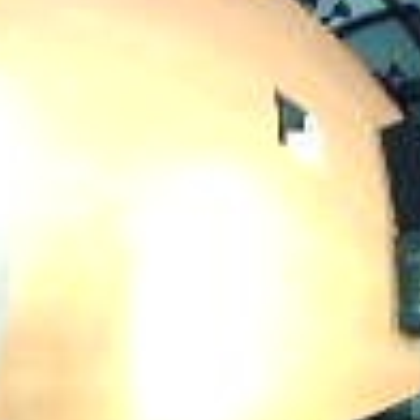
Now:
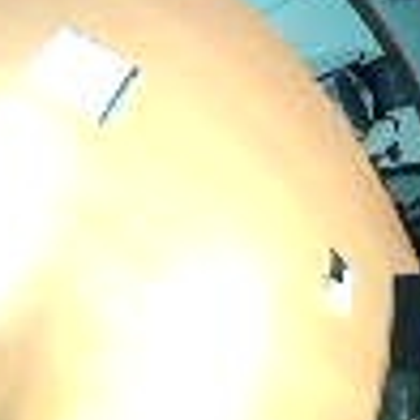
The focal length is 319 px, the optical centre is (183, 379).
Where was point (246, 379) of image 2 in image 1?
[187, 247]
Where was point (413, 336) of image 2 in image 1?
[416, 193]
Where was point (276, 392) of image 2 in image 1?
[240, 260]
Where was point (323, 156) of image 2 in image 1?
[241, 7]
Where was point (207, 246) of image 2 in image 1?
[86, 102]
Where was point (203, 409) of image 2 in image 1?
[129, 292]
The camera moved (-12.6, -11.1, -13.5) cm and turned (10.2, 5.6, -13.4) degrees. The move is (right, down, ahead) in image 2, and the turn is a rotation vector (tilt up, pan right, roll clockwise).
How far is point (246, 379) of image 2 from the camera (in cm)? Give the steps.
In image 1: (187, 247)
Lens distortion: too large to triangulate
Depth by eye ≈ 61.4 cm
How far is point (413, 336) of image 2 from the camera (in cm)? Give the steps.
In image 1: (416, 193)
Lens distortion: too large to triangulate
Depth by eye ≈ 107.8 cm
